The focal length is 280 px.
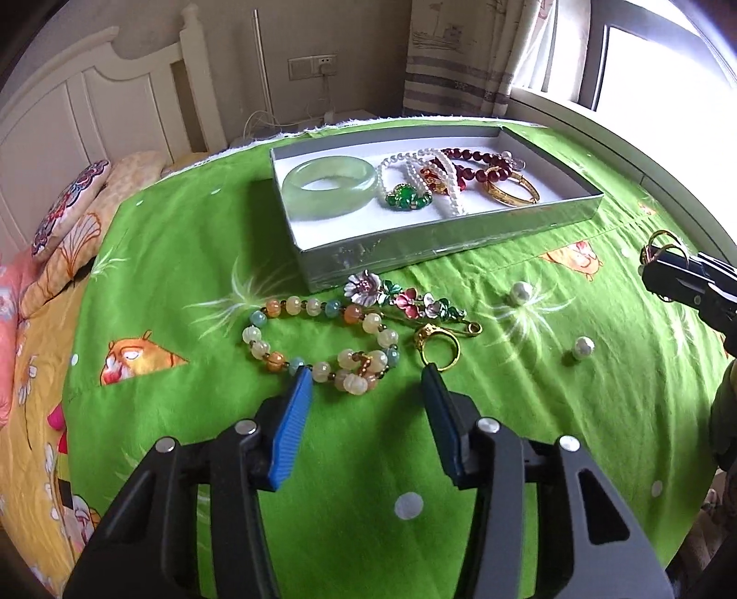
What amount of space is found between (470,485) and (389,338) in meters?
0.08

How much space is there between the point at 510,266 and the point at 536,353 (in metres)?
0.07

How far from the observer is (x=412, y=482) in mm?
99

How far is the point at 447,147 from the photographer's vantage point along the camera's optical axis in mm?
288

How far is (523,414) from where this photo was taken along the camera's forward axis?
4.42 inches

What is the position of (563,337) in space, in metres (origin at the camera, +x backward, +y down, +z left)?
(-0.137, 0.020, -0.114)

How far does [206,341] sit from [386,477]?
0.12 metres

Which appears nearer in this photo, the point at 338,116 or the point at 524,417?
the point at 524,417

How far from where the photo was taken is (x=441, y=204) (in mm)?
210

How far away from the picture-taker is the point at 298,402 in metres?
0.10

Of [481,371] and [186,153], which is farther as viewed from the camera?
[186,153]

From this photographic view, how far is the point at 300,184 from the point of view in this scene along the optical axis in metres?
0.22

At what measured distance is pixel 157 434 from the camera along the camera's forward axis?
4.08 inches

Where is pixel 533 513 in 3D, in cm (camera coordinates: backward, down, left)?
(-8.3, 9.2, -7.3)

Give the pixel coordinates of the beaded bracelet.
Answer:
(323,337)

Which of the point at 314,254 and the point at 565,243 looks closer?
the point at 314,254

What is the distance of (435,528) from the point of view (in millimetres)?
85

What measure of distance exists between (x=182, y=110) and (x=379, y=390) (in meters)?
1.03
